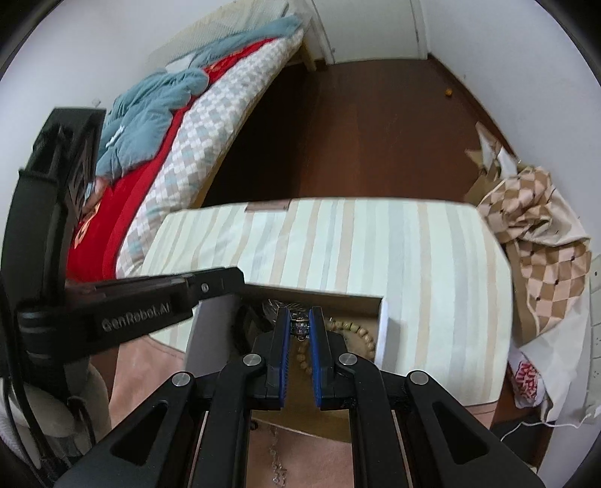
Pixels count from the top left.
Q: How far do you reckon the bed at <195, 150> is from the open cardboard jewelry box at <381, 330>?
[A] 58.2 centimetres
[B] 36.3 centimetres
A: [A] 58.2 centimetres
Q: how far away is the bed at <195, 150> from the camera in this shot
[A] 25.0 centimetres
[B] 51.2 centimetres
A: [B] 51.2 centimetres
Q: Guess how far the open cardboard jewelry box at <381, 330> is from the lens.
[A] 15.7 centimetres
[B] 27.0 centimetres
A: [A] 15.7 centimetres
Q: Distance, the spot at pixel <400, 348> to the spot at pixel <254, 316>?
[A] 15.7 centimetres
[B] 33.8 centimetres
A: [A] 15.7 centimetres
